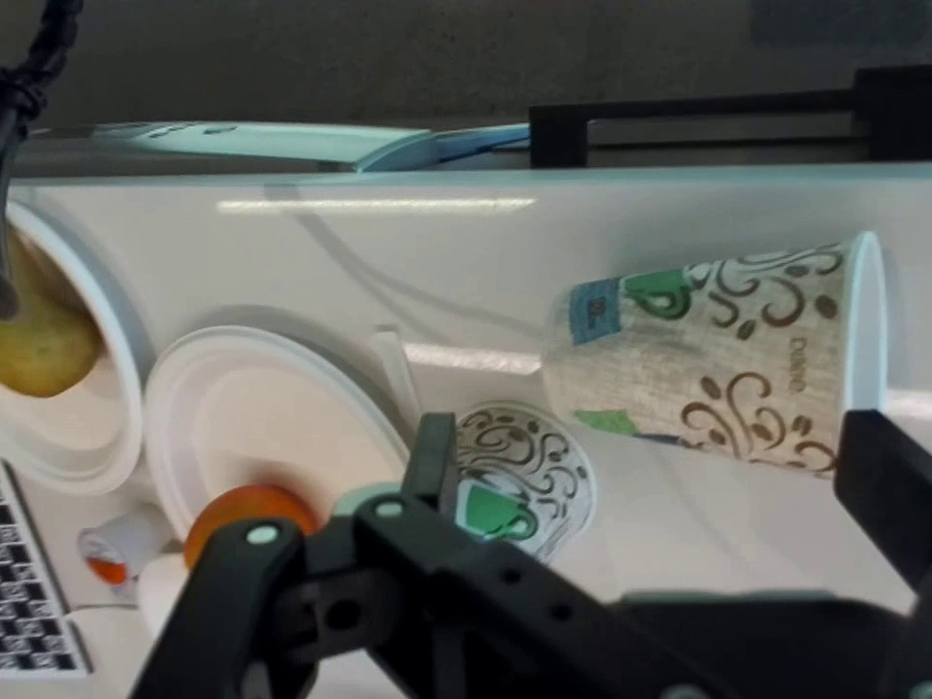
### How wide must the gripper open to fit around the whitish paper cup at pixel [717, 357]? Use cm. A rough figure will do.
7

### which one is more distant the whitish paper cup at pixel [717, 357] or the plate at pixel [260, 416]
plate

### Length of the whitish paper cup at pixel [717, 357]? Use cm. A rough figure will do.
13

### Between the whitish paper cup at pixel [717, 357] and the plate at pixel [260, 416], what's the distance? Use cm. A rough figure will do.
31

